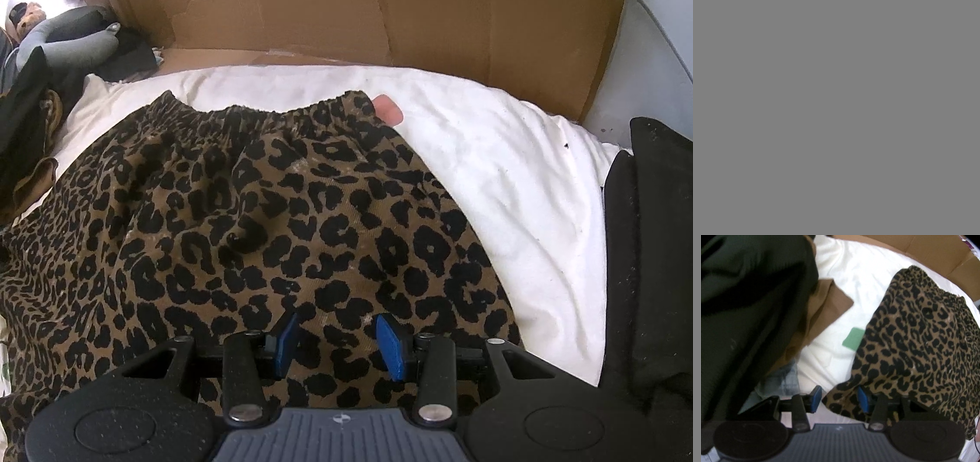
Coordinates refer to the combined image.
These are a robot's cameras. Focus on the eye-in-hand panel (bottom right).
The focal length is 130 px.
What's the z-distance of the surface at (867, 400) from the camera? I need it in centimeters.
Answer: 9.6 centimeters.
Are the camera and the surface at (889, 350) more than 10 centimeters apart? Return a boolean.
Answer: True
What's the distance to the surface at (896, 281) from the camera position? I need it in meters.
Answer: The camera is 0.219 meters from the surface at (896, 281).
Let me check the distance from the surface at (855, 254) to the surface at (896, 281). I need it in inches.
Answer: Roughly 5.0 inches.
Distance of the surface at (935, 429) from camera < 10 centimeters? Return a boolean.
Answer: True
